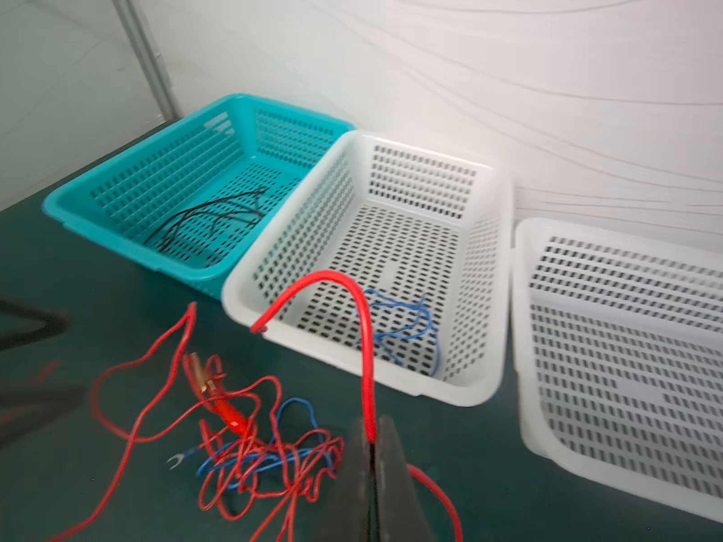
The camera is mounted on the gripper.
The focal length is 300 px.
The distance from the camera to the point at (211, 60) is 58.9 centimeters.
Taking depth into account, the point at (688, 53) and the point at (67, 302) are 77.5 centimeters apart.
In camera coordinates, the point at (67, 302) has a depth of 40.8 centimeters.
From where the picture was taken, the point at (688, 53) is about 29.9 centimeters away.
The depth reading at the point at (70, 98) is 56.6 centimeters.
